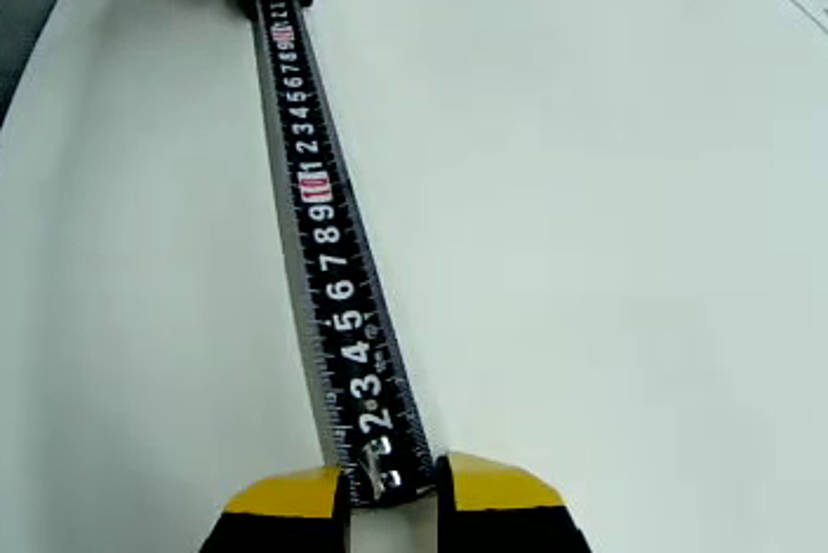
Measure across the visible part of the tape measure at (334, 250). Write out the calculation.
Physical size: about 2.5 cm
Edges: (288, 264), (365, 241)
Apparent size = sqrt((365 - 288)^2 + (264 - 241)^2) = 80 px
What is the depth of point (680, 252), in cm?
16.1
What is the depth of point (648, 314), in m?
0.149
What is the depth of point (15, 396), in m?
0.139
